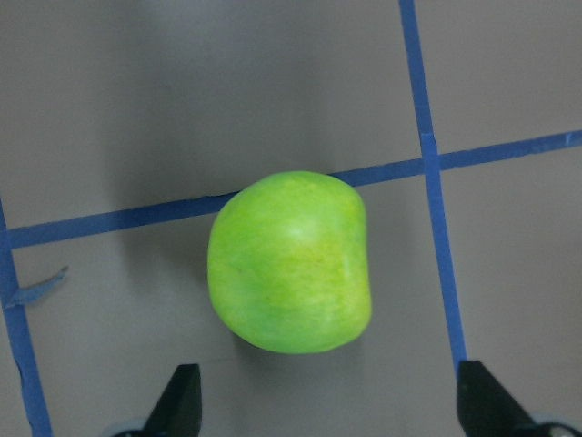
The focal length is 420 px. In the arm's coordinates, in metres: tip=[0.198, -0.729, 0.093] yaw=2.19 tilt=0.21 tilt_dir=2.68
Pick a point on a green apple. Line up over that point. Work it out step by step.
Green apple: pixel (289, 286)
Going straight down, the gripper lands at: (316, 357)
Offset right in the image ≈ -0.013 m
Offset up in the image ≈ 0.032 m
Image right, in the arm's axes = (cos(yaw), sin(yaw)) = (cos(2.19), sin(2.19)) = (-0.580, 0.814)
Image up, in the arm's axes = (-sin(yaw), cos(yaw)) = (-0.814, -0.580)
Move = offset right × image right + offset up × image up = -0.013 × (-0.580, 0.814) + 0.032 × (-0.814, -0.580) = (-0.019, -0.029) m
New position = tip + move = (0.198, -0.729) + (-0.019, -0.029) = (0.179, -0.758) m
Length of the move = √((-0.019)² + (-0.029)²) = 0.035 m
Lined up before the move (within 0.02 m)? 0.035 ≥ 0.02, so no
